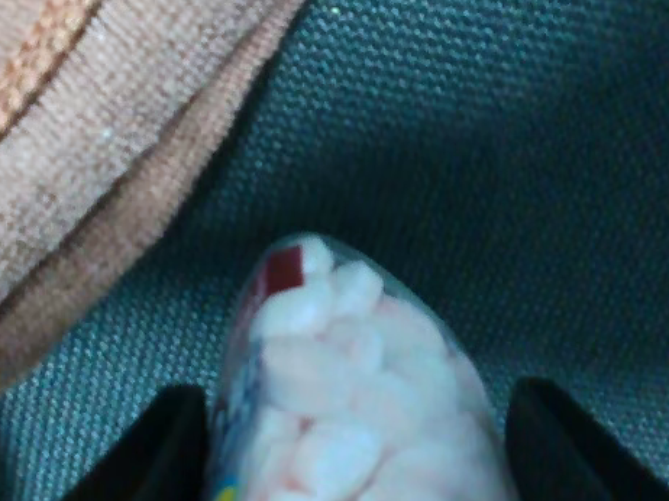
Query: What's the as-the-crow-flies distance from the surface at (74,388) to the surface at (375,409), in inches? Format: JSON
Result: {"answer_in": 2.7}
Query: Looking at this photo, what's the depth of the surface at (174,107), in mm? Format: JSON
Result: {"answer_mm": 99}
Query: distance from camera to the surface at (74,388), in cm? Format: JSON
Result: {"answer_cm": 14.6}
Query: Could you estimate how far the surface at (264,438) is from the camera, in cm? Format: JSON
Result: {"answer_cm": 9.0}
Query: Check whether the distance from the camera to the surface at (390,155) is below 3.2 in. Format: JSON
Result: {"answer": false}
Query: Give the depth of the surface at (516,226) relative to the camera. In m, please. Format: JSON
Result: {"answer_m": 0.135}
